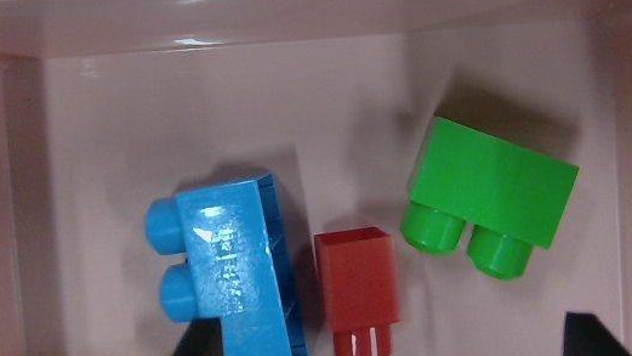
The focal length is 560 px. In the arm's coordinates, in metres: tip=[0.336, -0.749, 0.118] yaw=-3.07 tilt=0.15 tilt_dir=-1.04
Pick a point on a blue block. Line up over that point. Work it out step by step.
Blue block: at (239, 290)
Spot straight below the gripper: (390, 263)
Error right in the image: about -0.065 m
Error up in the image: about -0.010 m
Image right, in the arm's axes = (cos(yaw), sin(yaw)) = (cos(-3.07), sin(-3.07)) = (-0.997, -0.072)
Image up, in the arm's axes = (-sin(yaw), cos(yaw)) = (0.072, -0.997)
Move = error right * image right + error up * image up = -0.065 * (-0.997, -0.072) + (-0.010) * (0.072, -0.997) = (0.064, 0.015) m
Target = tip + move = (0.336, -0.749) + (0.064, 0.015) = (0.400, -0.734) m
Distance to move = sqrt(0.064^2 + 0.015^2) = 0.066 m
Already lined up (within 0.02 m)? 0.066 >= 0.02, so no
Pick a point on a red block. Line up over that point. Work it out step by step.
Red block: at (358, 293)
Spot straight below the gripper: (390, 263)
Error right in the image: about -0.014 m
Error up in the image: about -0.013 m
Image right, in the arm's axes = (cos(yaw), sin(yaw)) = (cos(-3.07), sin(-3.07)) = (-0.997, -0.072)
Image up, in the arm's axes = (-sin(yaw), cos(yaw)) = (0.072, -0.997)
Move = error right * image right + error up * image up = -0.014 * (-0.997, -0.072) + (-0.013) * (0.072, -0.997) = (0.013, 0.014) m
Target = tip + move = (0.336, -0.749) + (0.013, 0.014) = (0.349, -0.735) m
Distance to move = sqrt(0.013^2 + 0.014^2) = 0.019 m
Already lined up (within 0.02 m)? 0.019 < 0.02, so yes
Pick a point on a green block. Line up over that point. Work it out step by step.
Green block: at (490, 196)
Spot straight below the gripper: (390, 263)
Error right in the image: about 0.043 m
Error up in the image: about 0.028 m
Image right, in the arm's axes = (cos(yaw), sin(yaw)) = (cos(-3.07), sin(-3.07)) = (-0.997, -0.072)
Image up, in the arm's axes = (-sin(yaw), cos(yaw)) = (0.072, -0.997)
Move = error right * image right + error up * image up = 0.043 * (-0.997, -0.072) + 0.028 * (0.072, -0.997) = (-0.041, -0.031) m
Target = tip + move = (0.336, -0.749) + (-0.041, -0.031) = (0.295, -0.780) m
Distance to move = sqrt((-0.041)^2 + (-0.031)^2) = 0.051 m
Already lined up (within 0.02 m)? 0.051 >= 0.02, so no
